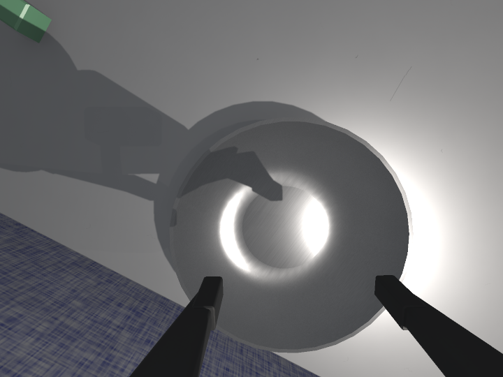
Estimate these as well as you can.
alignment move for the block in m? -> left 0.205, up 0.168
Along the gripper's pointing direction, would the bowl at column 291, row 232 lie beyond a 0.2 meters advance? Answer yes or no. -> No
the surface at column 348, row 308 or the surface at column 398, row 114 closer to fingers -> surface at column 348, row 308
